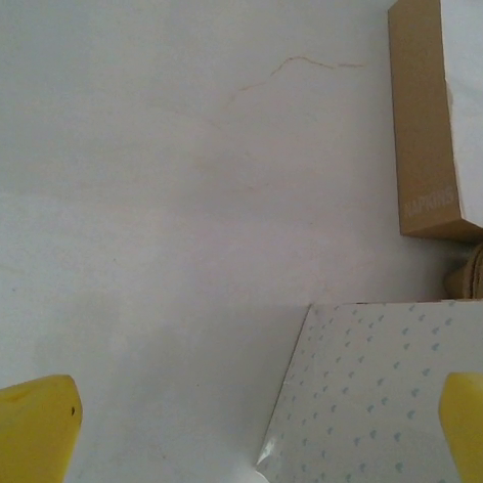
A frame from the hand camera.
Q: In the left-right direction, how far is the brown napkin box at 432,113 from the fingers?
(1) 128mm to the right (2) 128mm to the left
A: 1
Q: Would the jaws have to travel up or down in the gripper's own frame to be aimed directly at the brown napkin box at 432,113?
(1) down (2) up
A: 2
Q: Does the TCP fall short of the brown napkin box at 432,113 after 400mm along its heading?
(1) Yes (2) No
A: 2
